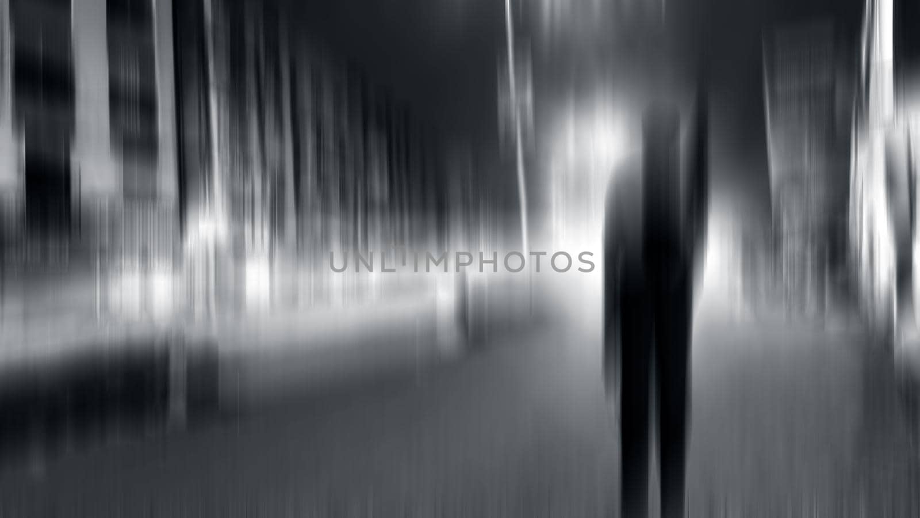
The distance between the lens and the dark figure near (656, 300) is 3.392 m.
